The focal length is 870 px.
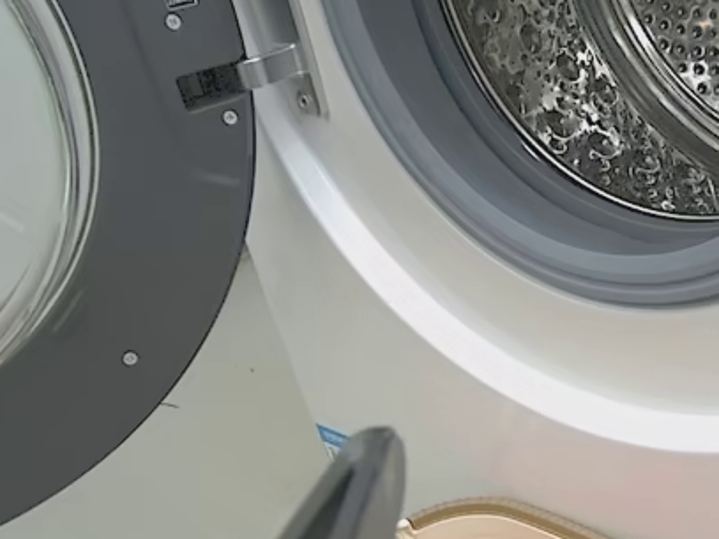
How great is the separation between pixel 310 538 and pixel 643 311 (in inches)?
14.91

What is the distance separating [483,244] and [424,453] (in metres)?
0.18

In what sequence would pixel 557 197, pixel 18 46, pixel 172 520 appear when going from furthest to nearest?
pixel 172 520, pixel 557 197, pixel 18 46

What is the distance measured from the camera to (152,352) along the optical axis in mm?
548

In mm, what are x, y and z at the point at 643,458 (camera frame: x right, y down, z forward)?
(155, 101, 456)

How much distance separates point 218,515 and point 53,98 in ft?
1.84

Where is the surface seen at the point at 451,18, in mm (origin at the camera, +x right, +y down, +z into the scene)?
(53, -141, 523)

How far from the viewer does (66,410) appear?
531 mm

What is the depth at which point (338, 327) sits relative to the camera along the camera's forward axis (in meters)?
0.63

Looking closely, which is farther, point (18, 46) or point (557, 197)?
point (557, 197)

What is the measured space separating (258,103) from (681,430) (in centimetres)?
32.5

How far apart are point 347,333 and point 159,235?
0.15 m

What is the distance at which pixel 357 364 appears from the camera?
0.63m

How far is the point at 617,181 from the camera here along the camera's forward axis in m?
0.50

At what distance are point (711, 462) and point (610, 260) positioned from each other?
119 mm

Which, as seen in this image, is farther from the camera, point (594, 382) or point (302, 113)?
point (302, 113)

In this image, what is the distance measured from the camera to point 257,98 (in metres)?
0.58

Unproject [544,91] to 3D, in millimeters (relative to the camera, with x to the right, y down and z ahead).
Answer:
(108, -105, 526)

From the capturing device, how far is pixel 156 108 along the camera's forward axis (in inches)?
20.60

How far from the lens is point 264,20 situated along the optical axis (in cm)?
54.6

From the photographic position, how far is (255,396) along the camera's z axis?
1022 millimetres

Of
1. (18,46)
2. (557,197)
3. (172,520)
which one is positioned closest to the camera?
(18,46)
